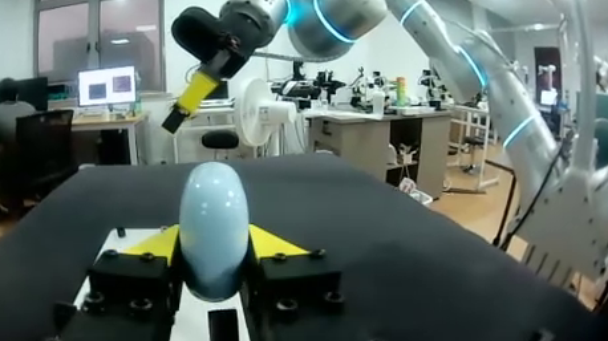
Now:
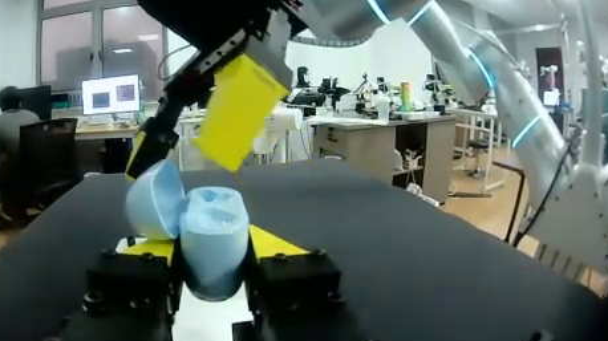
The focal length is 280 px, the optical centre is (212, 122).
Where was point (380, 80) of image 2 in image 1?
[376, 74]
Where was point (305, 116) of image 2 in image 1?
[300, 108]
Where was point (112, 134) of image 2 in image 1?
[108, 125]
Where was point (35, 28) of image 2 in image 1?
[32, 19]
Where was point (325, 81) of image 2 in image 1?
[321, 74]
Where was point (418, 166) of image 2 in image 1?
[413, 161]
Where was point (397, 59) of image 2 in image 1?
[393, 53]
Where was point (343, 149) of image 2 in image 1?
[337, 142]
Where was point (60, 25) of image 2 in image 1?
[57, 16]
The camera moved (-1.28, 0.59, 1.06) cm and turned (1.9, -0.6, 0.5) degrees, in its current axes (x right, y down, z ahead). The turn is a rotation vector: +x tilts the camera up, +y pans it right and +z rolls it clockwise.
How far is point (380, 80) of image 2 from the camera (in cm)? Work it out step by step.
In image 1: (376, 74)
Lens distortion: too large to triangulate
Estimated depth ≈ 216.0 cm
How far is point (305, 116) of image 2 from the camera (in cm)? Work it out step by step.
In image 1: (300, 108)
Lens distortion: small
Without the rotation = (300, 108) rotated by (-1.9, 0.6, -0.5) degrees = (303, 116)
Parallax in x = 303 - 305 = -2 px, too small to triangulate
Estimated depth ≈ 178.5 cm
